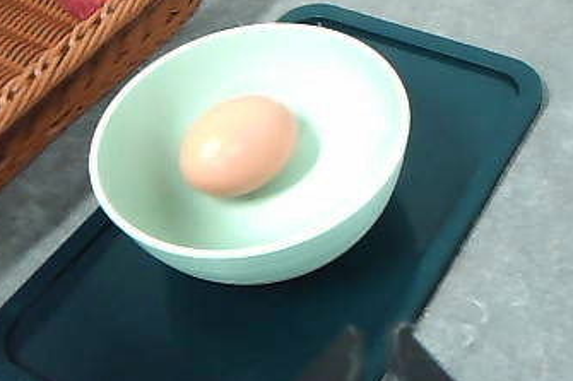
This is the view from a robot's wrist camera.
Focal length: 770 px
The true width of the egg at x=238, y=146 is 5.3 cm.
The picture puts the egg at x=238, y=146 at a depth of 34.5 cm.
